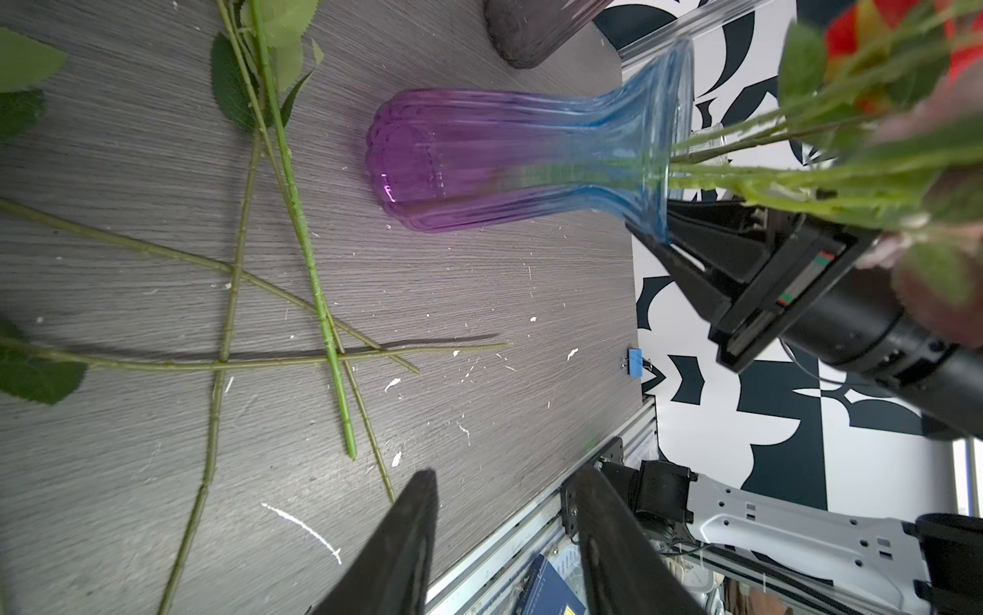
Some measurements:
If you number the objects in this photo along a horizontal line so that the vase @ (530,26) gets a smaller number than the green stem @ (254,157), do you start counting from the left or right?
right
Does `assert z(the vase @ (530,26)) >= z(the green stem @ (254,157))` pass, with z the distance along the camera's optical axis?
yes
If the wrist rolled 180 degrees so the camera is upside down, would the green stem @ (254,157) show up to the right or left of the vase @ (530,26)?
right
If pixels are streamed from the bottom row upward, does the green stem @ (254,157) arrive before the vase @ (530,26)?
yes
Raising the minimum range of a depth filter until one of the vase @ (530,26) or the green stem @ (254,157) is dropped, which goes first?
the green stem
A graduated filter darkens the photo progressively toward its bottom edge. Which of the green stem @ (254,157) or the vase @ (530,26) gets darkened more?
the green stem
